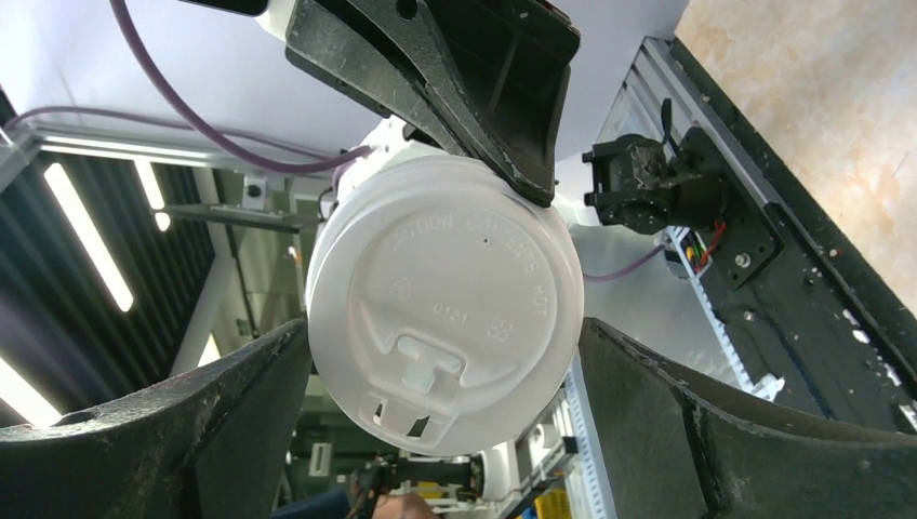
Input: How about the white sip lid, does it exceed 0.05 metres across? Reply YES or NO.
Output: YES
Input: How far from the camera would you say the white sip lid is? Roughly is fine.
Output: 0.13 metres
